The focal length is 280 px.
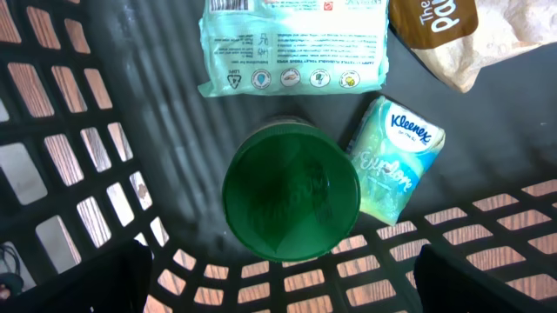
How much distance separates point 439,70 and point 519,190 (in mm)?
108

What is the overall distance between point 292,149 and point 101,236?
0.370 ft

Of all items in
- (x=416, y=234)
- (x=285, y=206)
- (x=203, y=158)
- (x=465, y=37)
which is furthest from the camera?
(x=203, y=158)

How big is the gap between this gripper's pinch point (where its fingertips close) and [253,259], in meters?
0.131

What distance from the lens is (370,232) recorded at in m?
0.207

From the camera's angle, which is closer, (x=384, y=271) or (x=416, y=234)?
(x=384, y=271)

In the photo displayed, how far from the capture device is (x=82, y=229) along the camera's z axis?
5.49 inches

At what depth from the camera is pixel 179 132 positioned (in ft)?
0.680

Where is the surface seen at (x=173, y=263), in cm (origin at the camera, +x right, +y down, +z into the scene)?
(-7.3, 7.3, 19.3)

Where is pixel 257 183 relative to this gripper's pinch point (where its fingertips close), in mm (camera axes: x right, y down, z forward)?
(-9, -22, 36)

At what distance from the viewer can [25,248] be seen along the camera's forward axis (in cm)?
11.2

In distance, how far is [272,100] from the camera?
0.204 meters

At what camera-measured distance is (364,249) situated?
19.3 cm

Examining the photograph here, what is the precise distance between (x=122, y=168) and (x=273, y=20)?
5.17 inches

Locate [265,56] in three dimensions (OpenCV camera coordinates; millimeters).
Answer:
(-9, -63, 177)

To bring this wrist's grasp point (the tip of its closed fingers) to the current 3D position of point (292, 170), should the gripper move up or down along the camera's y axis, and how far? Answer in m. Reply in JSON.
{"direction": "up", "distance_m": 0.027}

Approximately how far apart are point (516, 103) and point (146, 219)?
27.6 cm

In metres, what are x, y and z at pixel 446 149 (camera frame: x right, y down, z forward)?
(0.127, -0.006, 0.213)

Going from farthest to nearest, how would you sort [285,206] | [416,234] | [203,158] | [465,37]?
1. [203,158]
2. [416,234]
3. [465,37]
4. [285,206]

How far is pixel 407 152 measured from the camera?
0.184m

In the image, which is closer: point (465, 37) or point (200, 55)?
point (465, 37)

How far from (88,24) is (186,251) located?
6.54 inches

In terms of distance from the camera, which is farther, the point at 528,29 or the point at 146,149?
the point at 146,149

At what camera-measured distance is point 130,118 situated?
0.647ft

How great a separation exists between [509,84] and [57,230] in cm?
29.2

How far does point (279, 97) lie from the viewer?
204 millimetres

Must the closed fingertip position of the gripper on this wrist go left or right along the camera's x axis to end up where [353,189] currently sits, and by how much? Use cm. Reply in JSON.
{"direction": "right", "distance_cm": 3.5}
